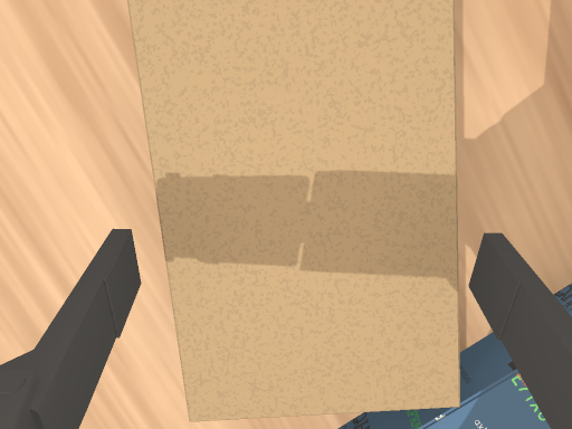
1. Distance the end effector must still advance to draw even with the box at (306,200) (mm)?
21 millimeters.
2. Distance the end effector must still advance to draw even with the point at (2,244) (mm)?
47 millimeters.
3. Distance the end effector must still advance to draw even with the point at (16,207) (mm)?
51 millimeters.
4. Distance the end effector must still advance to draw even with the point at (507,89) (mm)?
57 millimeters.
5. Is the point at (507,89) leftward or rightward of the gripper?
Right.
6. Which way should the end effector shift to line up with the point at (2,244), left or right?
Left.
